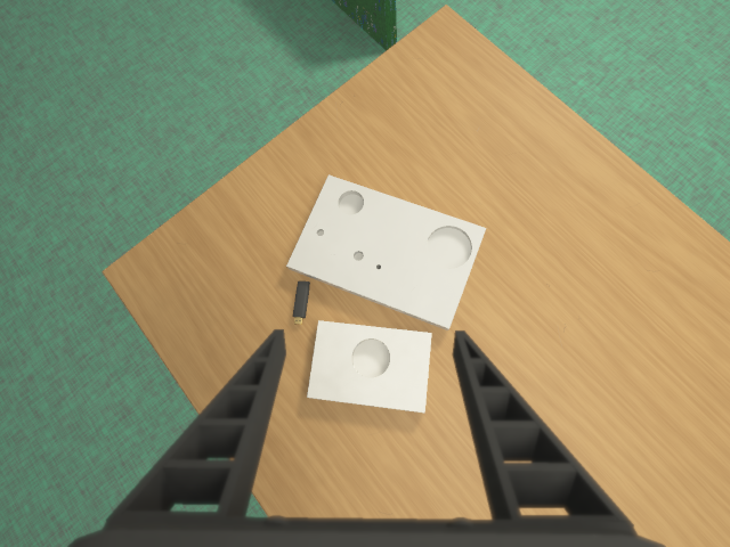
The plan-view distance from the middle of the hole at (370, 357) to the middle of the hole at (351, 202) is 6.5 inches.
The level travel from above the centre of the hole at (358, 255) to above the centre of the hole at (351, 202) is 2.4 inches.
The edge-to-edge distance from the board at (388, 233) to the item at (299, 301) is 0.2 inches.
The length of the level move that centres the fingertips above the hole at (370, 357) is 1.0 inches.
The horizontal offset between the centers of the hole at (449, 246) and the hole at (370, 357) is 5.4 inches.
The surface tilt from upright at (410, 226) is 90 degrees.
